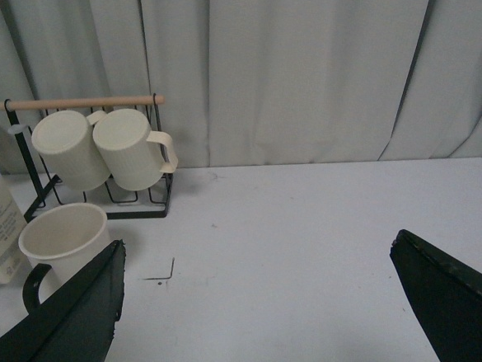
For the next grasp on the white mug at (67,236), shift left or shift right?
Left
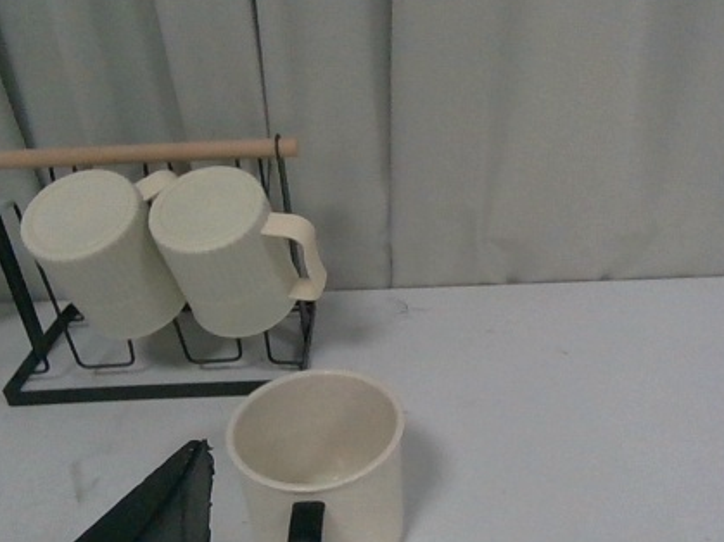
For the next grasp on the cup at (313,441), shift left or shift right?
Left
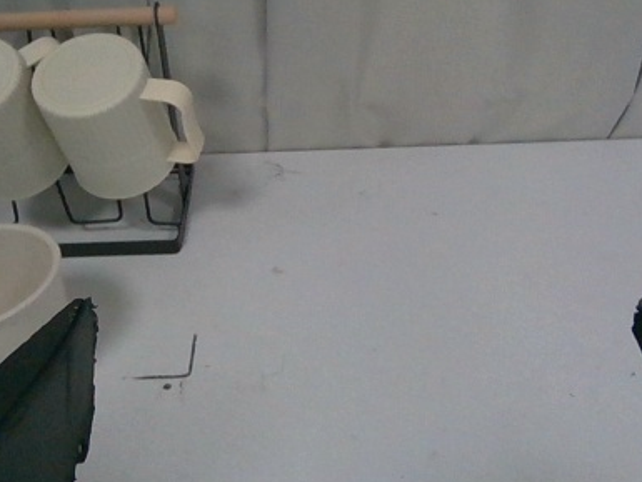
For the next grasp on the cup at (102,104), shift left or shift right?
Left
